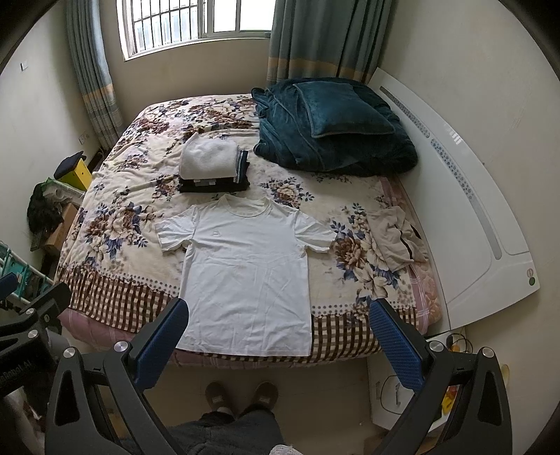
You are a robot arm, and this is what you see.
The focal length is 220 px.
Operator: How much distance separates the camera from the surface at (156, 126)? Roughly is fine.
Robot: 1.15 meters
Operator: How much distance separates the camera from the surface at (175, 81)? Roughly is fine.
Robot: 1.36 meters
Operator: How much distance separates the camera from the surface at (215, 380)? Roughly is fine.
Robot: 0.87 meters
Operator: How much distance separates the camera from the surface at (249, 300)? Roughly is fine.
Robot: 0.67 meters
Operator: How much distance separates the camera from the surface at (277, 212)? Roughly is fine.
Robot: 0.86 meters
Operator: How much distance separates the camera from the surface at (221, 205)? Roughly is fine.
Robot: 0.85 meters
